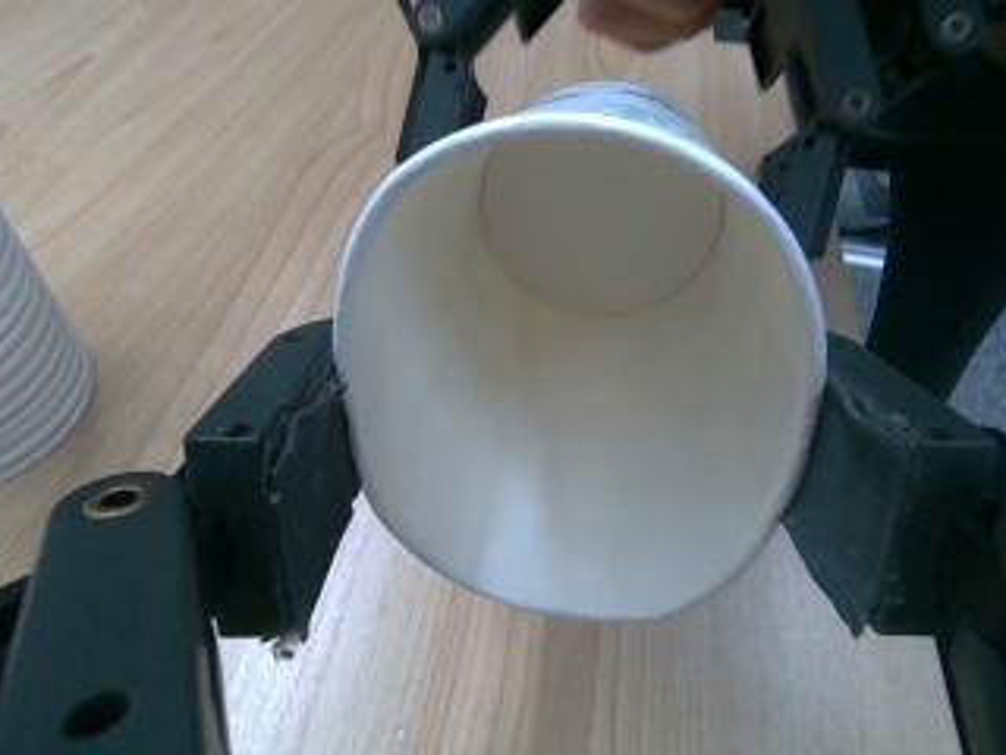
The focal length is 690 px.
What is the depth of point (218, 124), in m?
0.323
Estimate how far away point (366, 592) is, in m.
0.182
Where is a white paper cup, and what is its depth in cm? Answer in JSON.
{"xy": [583, 331], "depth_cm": 14.4}
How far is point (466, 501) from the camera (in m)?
0.104
